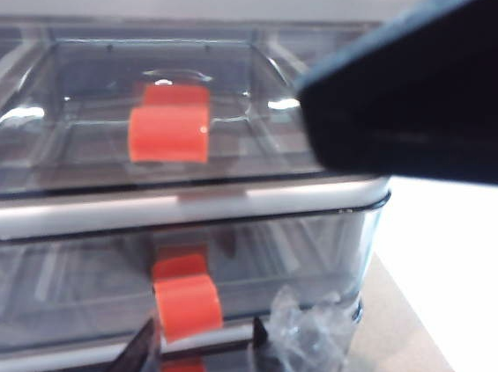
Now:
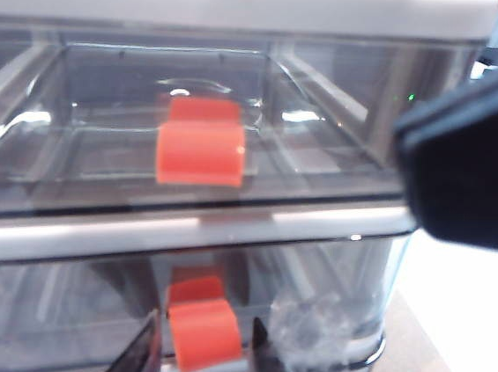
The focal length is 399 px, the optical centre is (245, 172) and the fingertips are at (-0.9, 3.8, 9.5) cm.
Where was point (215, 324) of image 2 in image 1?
[198, 298]
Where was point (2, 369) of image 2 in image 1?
[3, 345]
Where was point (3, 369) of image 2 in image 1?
[5, 345]
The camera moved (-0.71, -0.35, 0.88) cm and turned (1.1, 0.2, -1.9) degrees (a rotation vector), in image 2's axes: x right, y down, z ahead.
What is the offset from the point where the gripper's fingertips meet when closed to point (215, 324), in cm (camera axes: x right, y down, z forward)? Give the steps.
Same point in image 1: (198, 298)
Lens distortion: small
Without the rotation = (198, 298) rotated by (-1.1, -0.2, 1.9) degrees = (192, 305)
Parallax in x = 192 − 215 = -23 px
Pixels from centre = 192 − 245 = -53 px
Depth = (focal length × move right − pixels from centre × move ahead) ÷ parallax = (399 × (-0.71) − (-53) × 0.88) ÷ (-23) = (-283.29 − (-46.64)) ÷ (-23) = -236.65 ÷ (-23) = 10.3 cm
Right of the camera = (x − centre x) × depth ÷ focal length = (215 − 245) × 10.3 ÷ 399 = -0.8 cm
Down from the camera = (y − centre y) × depth ÷ focal length = (324 − 172) × 10.3 ÷ 399 = 3.9 cm
Offset = (right, down, depth) − fingertips = (-0.8, 3.9, 10.3) − (-0.9, 3.8, 9.5) = (0.1, 0.1, 0.8) cm
Between the fingers? maybe
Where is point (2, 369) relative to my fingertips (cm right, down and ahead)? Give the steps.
Same point in image 1: (3, 345)
Lens distortion: small
Without the rotation = (3, 345) rotated by (-1.1, -0.2, 1.9) degrees = (-7, 346)
Parallax in y = 346 − 369 = -23 px
Pixels from centre = 346 − 172 = 174 px
Depth = (focal length × move down − pixels from centre × move ahead) ÷ parallax = (399 × (-0.35) − 174 × 0.88) ÷ (-23) = (-139.65 − 153.12) ÷ (-23) = -292.77 ÷ (-23) = 12.7 cm
Right of the camera = (x − centre x) × depth ÷ focal length = (2 − 245) × 12.7 ÷ 399 = -7.7 cm
Down from the camera = (y − centre y) × depth ÷ focal length = (369 − 172) × 12.7 ÷ 399 = 6.3 cm
Offset = (right, down, depth) − fingertips = (-7.7, 6.3, 12.7) − (-0.9, 3.8, 9.5) = (-6.8, 2.5, 3.2) cm
Between the fingers? no
